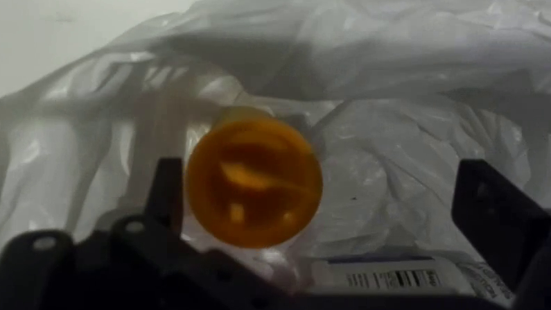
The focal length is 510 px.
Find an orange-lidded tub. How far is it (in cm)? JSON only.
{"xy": [254, 183], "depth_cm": 18.8}
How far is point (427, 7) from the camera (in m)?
0.163
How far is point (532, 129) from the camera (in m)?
0.222
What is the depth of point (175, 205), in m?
0.130
